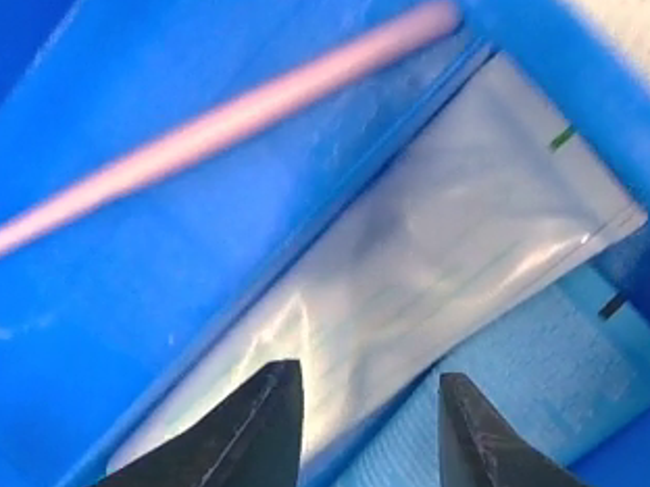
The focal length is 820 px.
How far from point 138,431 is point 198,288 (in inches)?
1.68

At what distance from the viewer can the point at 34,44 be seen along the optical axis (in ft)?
0.69

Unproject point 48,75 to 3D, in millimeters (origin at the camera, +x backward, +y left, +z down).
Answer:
(-215, 69, -42)

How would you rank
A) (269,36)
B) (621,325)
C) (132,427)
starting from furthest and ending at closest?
(132,427)
(269,36)
(621,325)

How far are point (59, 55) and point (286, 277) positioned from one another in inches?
3.19

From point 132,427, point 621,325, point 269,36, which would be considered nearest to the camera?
point 621,325

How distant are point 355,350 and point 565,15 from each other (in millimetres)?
104

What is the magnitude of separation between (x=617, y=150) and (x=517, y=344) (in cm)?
8.5

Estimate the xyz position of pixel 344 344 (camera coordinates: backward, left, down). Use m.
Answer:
(-0.191, -0.005, 0.024)

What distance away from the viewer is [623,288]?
7.46 inches

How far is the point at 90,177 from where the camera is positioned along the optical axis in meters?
0.21

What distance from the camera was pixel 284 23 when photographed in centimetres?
19.7

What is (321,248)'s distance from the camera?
0.19 meters

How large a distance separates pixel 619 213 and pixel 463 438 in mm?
90

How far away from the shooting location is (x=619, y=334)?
0.583ft

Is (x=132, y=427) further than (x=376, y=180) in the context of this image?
Yes

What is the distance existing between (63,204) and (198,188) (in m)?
0.03

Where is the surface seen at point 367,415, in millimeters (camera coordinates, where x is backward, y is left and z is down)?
(-194, -10, 41)

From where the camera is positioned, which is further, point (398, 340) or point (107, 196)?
point (107, 196)

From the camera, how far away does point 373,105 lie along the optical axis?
19.5 cm

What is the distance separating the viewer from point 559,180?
0.18m

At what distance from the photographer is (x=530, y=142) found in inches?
7.06

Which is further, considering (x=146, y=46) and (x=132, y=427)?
(x=132, y=427)
